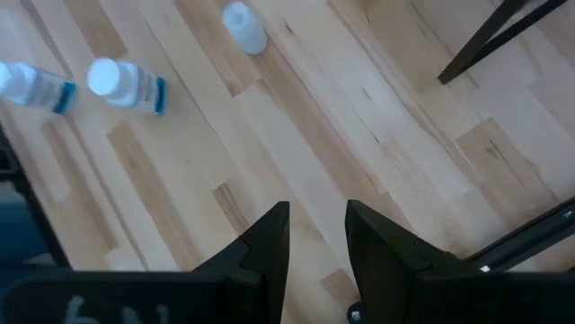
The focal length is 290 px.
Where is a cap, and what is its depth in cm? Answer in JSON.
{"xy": [109, 73], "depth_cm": 30.0}
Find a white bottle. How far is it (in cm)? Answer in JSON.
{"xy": [130, 86], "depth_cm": 31.4}
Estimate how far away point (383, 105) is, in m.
0.32
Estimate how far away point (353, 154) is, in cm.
32.8
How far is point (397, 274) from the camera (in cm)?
6.4
